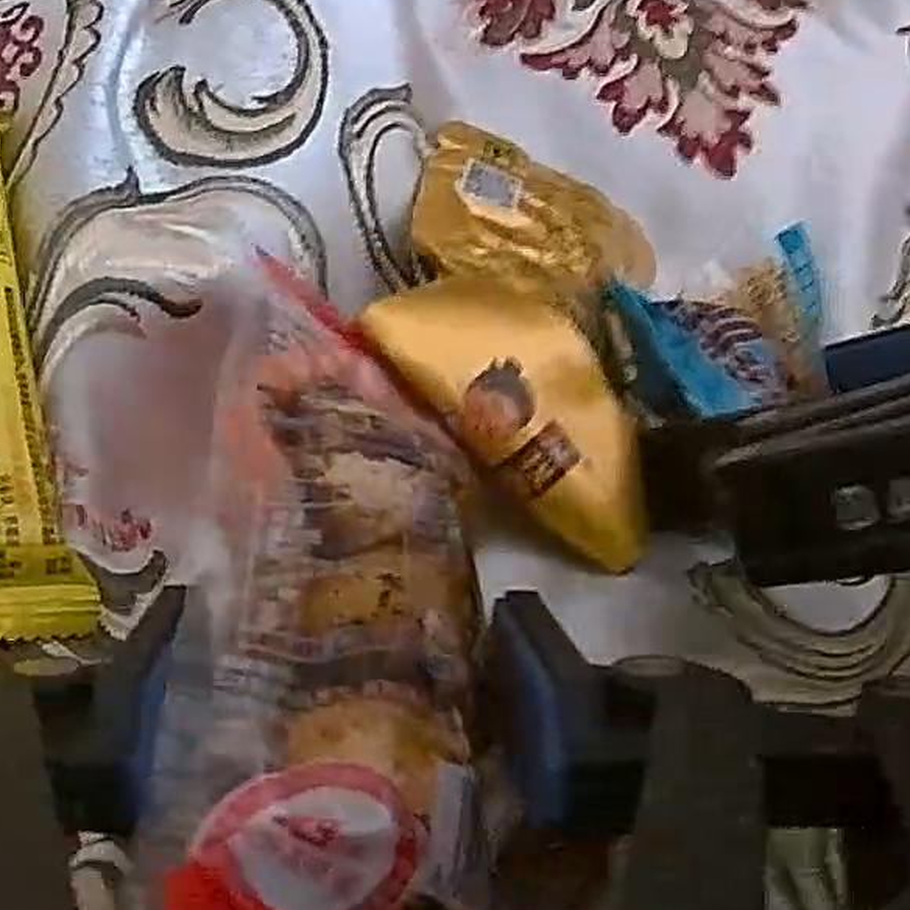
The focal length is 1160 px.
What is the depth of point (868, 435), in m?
0.137
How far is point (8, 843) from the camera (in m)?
0.070
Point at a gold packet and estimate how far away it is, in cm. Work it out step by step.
Pixel: (541, 457)
Opposite edges: (432, 284), (645, 526)
Apparent size = √((645 − 432)² + (526 − 284)²) = 322 px
True size ≈ 5.8 cm
Distance = focal length × true size / apparent size = 1160 × 5.8 / 322 = 20.9 cm
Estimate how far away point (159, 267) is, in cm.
21.1
